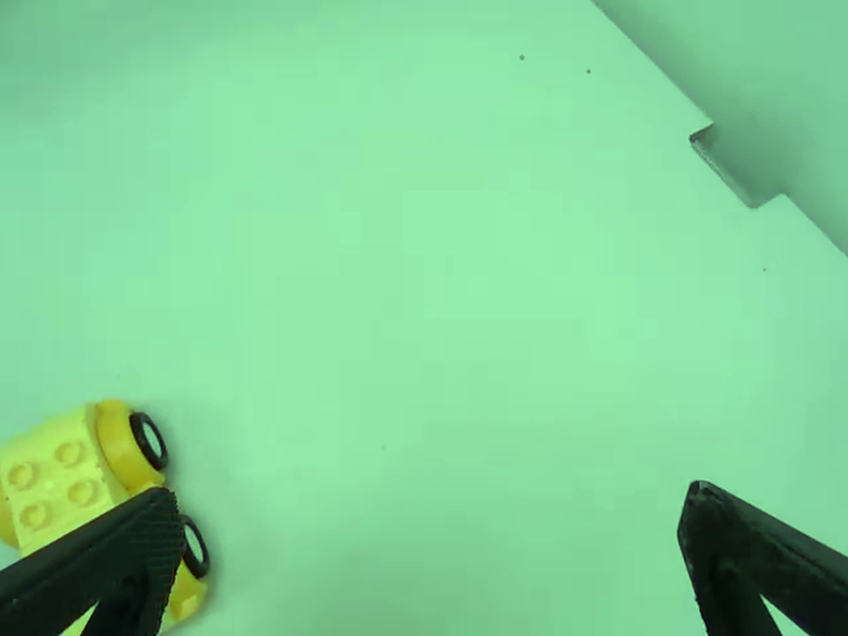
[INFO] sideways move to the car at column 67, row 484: left 14 cm
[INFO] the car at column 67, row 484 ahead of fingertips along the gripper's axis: 8 cm
